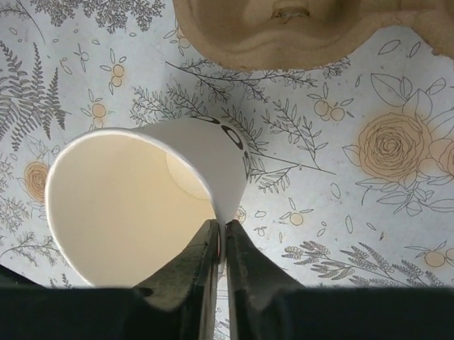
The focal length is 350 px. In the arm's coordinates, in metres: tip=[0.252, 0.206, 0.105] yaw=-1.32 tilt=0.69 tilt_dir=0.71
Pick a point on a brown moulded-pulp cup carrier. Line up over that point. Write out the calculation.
Brown moulded-pulp cup carrier: at (322, 19)
Where the gripper would land: (275, 171)
Offset right in the image ≈ 0.028 m
Offset up in the image ≈ 0.092 m
Image right, in the arm's axes = (cos(yaw), sin(yaw)) = (cos(-1.32), sin(-1.32)) = (0.248, -0.969)
Image up, in the arm's axes = (-sin(yaw), cos(yaw)) = (0.969, 0.248)
Move = offset right × image right + offset up × image up = 0.028 × (0.248, -0.969) + 0.092 × (0.969, 0.248) = (0.096, -0.004) m
Goal = tip + move = (0.252, 0.206) + (0.096, -0.004) = (0.348, 0.202) m
Distance to move = √(0.096² + (-0.004)²) = 0.096 m
Lined up before the move (within 0.02 m)? 0.096 ≥ 0.02, so no
